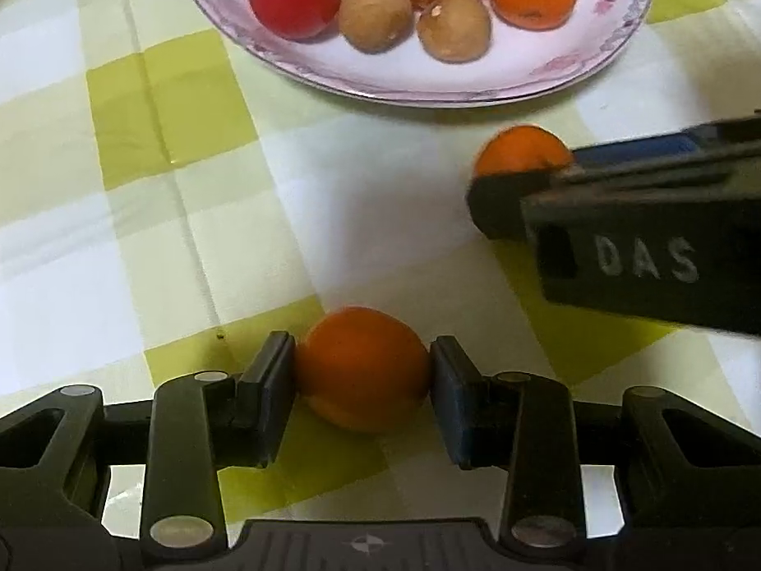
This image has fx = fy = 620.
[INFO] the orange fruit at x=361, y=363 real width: 31 millimeters.
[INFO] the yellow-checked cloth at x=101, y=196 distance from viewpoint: 190 millimeters.
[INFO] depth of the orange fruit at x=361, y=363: 135 millimeters.
